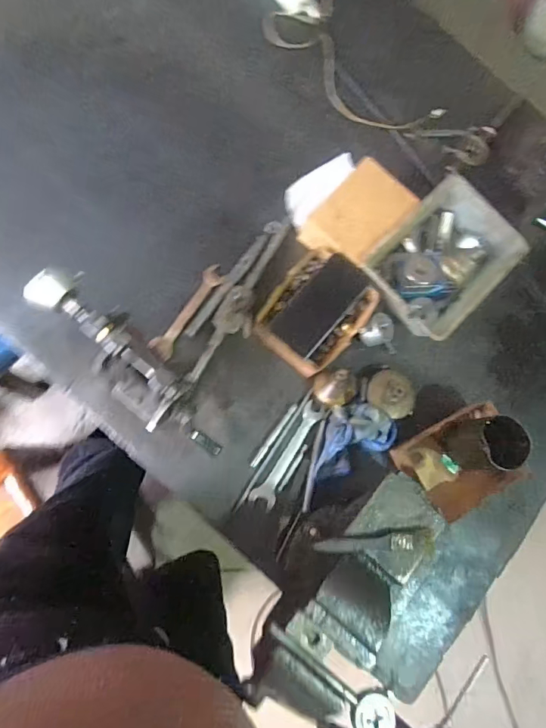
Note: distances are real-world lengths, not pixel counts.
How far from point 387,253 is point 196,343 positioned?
35.1 centimetres

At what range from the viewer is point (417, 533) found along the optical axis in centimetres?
56.8

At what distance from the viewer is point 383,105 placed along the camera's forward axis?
2.688ft

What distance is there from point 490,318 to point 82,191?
78.8cm

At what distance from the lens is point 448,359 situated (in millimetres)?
781

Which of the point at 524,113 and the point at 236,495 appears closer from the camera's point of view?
the point at 236,495

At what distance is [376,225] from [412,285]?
0.114 m

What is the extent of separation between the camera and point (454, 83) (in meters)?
0.831

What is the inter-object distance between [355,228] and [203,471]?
0.452 metres

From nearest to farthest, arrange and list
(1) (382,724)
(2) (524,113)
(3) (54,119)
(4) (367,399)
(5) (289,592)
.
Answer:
1. (1) (382,724)
2. (5) (289,592)
3. (4) (367,399)
4. (3) (54,119)
5. (2) (524,113)

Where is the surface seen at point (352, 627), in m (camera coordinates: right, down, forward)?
(0.090, 0.296, 0.503)

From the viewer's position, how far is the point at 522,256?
2.461 ft

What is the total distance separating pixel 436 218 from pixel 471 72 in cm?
30.1

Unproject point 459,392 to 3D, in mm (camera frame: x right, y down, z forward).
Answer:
(319, 49, 767)

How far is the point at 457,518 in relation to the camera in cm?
70.1

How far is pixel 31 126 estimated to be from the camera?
78.9cm

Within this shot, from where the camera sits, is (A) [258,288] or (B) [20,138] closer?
(A) [258,288]

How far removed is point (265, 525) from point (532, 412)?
472 millimetres

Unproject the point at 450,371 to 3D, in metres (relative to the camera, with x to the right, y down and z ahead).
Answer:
(0.308, 0.014, 0.778)

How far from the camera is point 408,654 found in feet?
2.156

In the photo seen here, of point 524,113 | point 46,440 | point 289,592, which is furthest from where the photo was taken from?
point 46,440

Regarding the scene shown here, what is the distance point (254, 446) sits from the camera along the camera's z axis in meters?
0.665

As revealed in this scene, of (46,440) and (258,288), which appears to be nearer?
(258,288)
